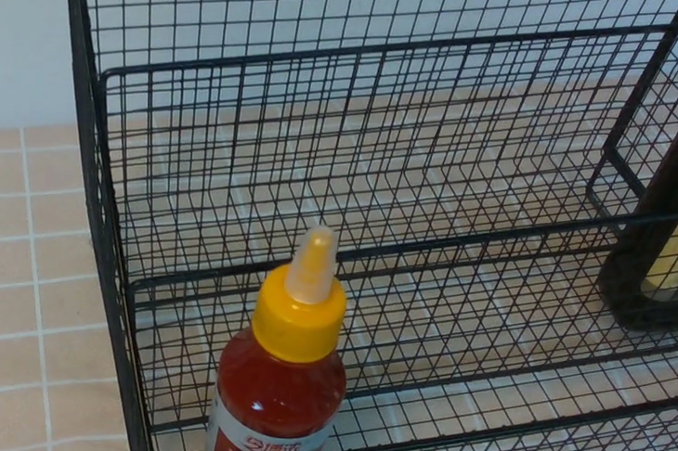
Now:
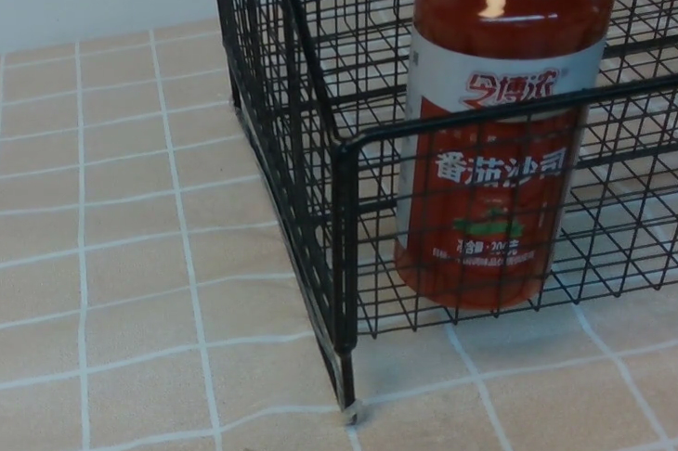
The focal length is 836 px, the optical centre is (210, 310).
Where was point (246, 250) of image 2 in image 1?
[94, 407]
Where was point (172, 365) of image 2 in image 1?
out of view
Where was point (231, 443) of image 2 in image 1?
out of view
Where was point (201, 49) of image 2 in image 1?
[67, 161]
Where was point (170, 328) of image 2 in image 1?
out of view
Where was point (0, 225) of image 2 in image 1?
out of view
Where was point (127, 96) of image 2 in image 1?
out of view
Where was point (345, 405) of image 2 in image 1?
out of view
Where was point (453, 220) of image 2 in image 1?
out of view
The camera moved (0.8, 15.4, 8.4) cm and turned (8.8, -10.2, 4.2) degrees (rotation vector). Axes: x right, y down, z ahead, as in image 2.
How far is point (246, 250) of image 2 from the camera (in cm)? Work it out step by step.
Match in image 1: (94, 407)
Lens distortion: small
With the camera's turn undone = (94, 407) rotated by (-8.8, 10.2, -4.2) degrees = (255, 542)
Shift in y = 542 - 250 = 292 px
Pixels from centre = 542 - 310 = 232 px
Depth = (focal length × move down - pixels from centre × move ahead) / shift = (836 × 15.4 - 232 × 8.4) / 292 = (12874.4 - 1948.8) / 292 = 10925.6 / 292 = 37.4 cm
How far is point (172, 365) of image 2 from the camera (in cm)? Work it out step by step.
Match in image 1: out of view, so can't triangulate
Depth by eye ≈ 32.4 cm
